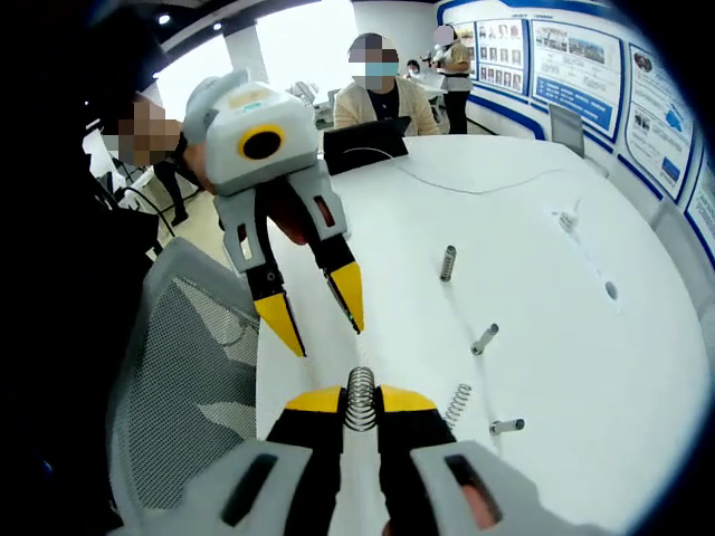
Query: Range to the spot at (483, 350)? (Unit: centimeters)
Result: Depth: 23.6 centimeters.
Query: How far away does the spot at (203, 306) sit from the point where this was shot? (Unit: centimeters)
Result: That's 26.8 centimeters.
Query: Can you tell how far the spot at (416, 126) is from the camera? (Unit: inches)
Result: Estimated at 33.9 inches.
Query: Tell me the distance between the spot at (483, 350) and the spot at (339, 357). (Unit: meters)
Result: It's about 0.169 meters.
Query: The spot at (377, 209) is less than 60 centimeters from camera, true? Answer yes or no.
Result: Yes
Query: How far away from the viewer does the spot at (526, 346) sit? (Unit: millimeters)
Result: It's 234 millimeters away.
